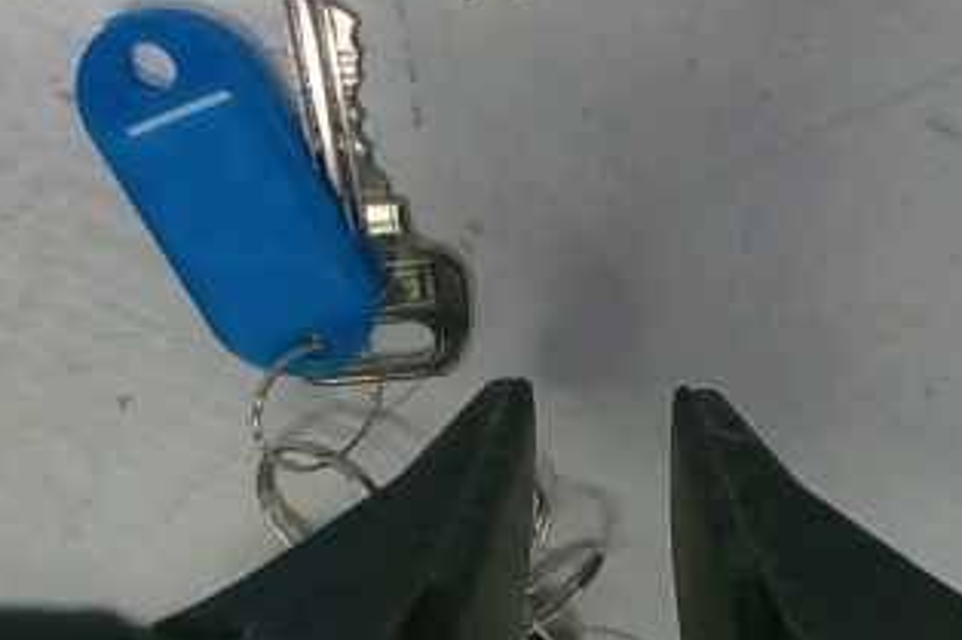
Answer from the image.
<question>If the photo were cut vertically halfway between the key at pixel [424, 292] and the blue tag at pixel [185, 108], would the blue tag at pixel [185, 108] be on the left or right piece?
Options: left | right</question>
<answer>left</answer>
<question>Someone behind the camera is looking at the key at pixel [424, 292]. Which way should they turn their head to see the blue tag at pixel [185, 108], left or right?
Options: left | right</question>
<answer>left</answer>
<question>Would a line sliding down from the top of the photo reach the blue tag at pixel [185, 108] before the key at pixel [424, 292]?
Options: no | yes</question>
<answer>yes</answer>
<question>To drag a selection box from the center of the key at pixel [424, 292] to the center of the blue tag at pixel [185, 108] in top-origin pixel coordinates, would the y displacement be negative or positive?
Options: negative | positive</question>
<answer>negative</answer>
